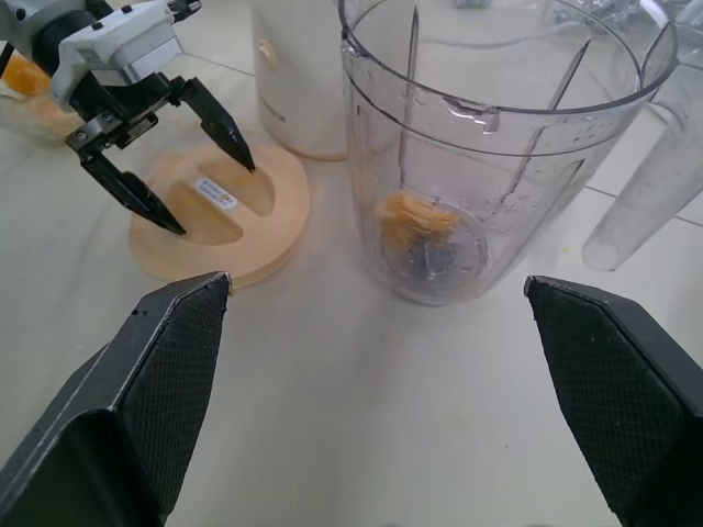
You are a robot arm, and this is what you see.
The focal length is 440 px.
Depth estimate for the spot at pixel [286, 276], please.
Depth: 29.8 cm.
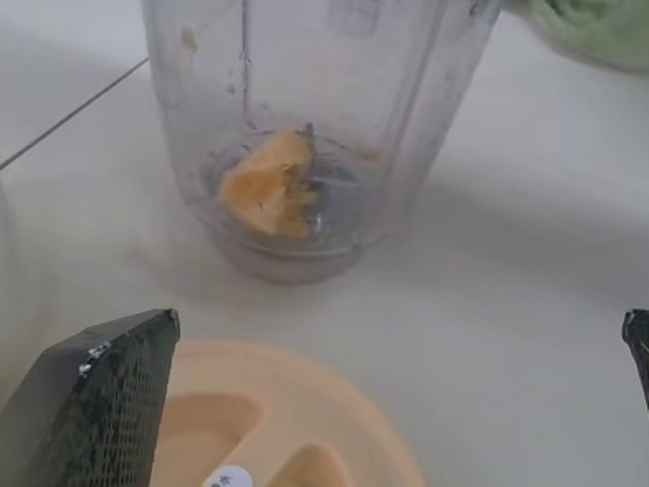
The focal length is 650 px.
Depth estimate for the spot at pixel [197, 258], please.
Depth: 26.5 cm.
